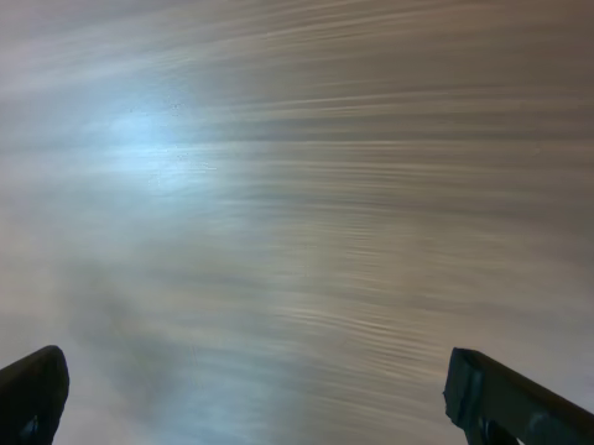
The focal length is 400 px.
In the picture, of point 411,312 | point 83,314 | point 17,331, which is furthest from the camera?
point 17,331

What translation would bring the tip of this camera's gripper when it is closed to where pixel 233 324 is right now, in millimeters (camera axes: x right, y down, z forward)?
(-39, 40, 196)

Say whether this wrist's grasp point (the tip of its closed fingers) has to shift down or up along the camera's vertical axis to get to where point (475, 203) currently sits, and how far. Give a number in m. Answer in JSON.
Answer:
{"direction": "up", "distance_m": 0.045}

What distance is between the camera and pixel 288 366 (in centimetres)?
28.2

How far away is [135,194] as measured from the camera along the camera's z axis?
0.987 feet

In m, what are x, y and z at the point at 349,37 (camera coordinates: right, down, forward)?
(0.031, -0.110, 0.240)

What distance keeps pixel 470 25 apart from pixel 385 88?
0.172 feet

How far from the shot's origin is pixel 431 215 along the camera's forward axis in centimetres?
24.1

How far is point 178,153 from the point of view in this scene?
28.5 cm

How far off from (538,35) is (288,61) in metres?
0.134

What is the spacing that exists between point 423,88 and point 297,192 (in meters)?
0.096

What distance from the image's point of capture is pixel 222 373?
0.299m

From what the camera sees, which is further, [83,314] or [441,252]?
[83,314]

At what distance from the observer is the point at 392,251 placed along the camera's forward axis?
25.0 centimetres

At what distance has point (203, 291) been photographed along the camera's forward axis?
294mm

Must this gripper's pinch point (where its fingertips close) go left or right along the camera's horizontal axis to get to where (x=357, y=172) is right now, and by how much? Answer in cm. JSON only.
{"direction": "right", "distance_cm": 4.4}

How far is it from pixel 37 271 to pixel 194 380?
17.8 cm

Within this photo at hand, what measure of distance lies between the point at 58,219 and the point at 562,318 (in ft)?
1.202

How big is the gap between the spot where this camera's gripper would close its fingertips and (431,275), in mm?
175

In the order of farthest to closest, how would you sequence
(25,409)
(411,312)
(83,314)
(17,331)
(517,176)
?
(17,331) → (83,314) → (411,312) → (517,176) → (25,409)

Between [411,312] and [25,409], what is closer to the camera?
[25,409]

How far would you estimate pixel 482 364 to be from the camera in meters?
0.088

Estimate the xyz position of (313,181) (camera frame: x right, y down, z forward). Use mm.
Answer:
(10, -26, 258)

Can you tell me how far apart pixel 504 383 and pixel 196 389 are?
0.277 meters

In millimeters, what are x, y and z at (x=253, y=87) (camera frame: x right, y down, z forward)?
(-29, -89, 262)

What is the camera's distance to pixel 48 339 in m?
0.352

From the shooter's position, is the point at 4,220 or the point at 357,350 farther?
the point at 4,220
